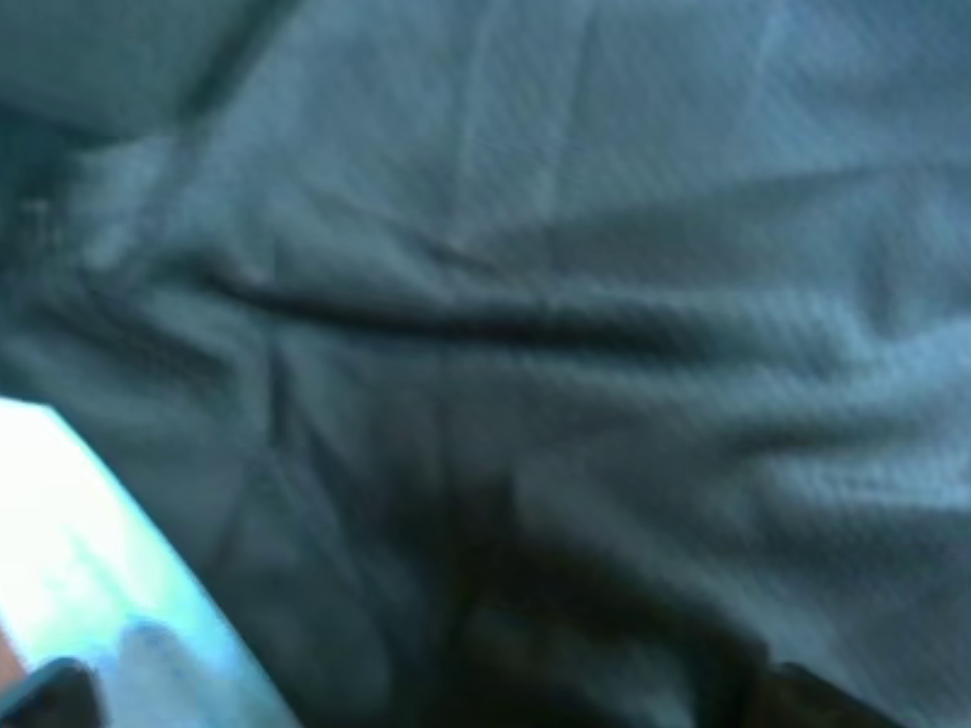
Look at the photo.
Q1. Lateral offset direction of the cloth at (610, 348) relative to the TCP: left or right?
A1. Right.

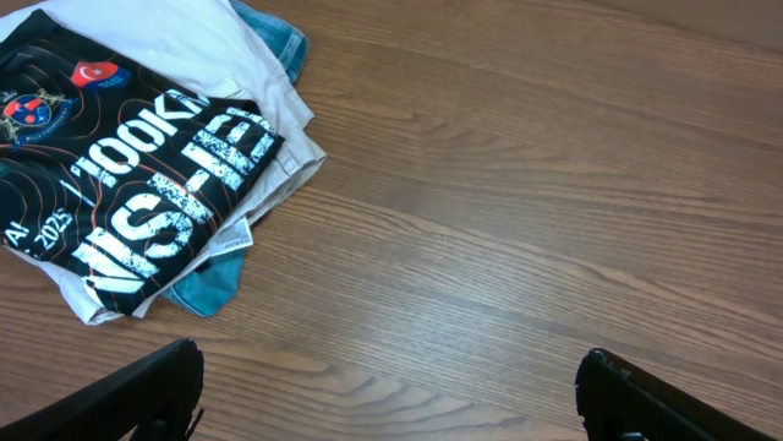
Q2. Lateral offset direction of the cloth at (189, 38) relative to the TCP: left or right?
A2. Left.

